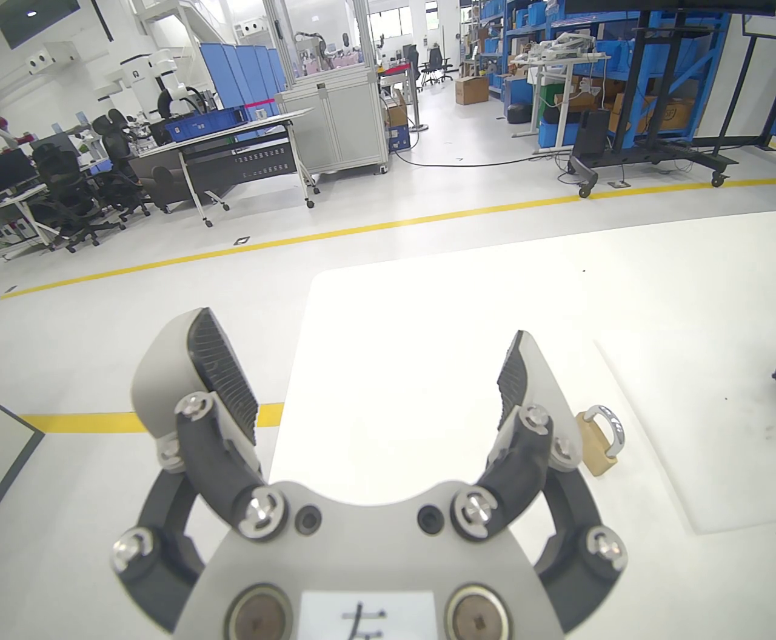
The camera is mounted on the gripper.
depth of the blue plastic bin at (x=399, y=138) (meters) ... 3.260
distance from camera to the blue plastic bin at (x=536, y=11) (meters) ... 2.748
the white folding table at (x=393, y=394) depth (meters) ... 0.325
